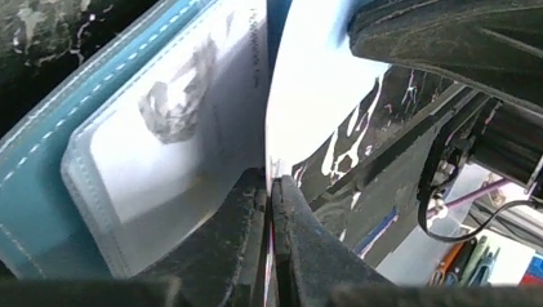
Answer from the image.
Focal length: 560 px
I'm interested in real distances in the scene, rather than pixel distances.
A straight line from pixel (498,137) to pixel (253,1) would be 15.6 in long.
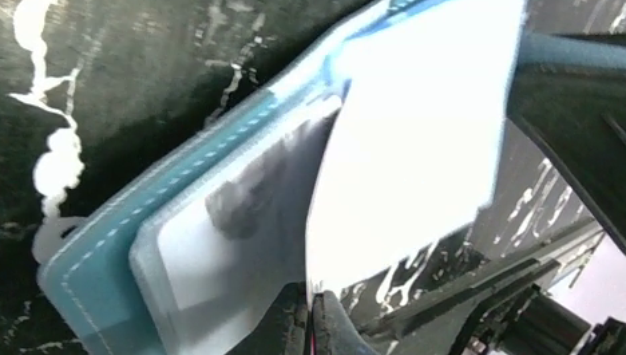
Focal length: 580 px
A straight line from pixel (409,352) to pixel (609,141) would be 8.2 in long.
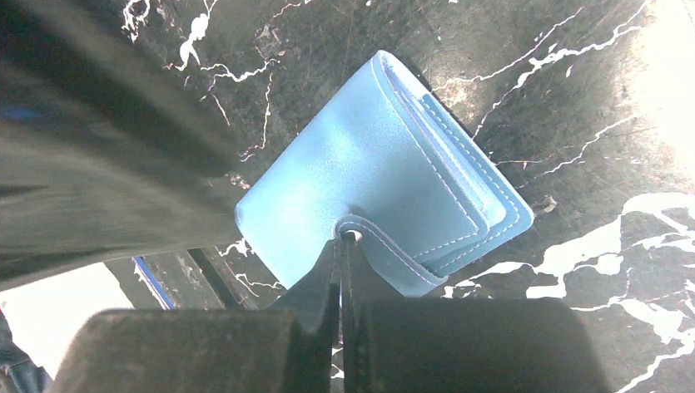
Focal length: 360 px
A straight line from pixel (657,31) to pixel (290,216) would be 5.4 in long.
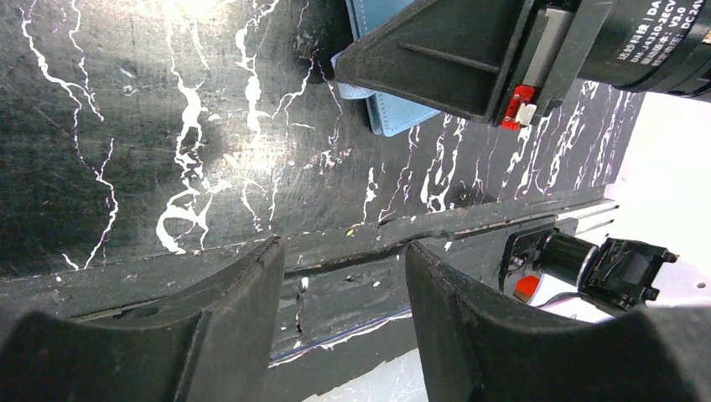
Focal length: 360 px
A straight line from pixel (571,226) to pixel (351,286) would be 17.0 in long.
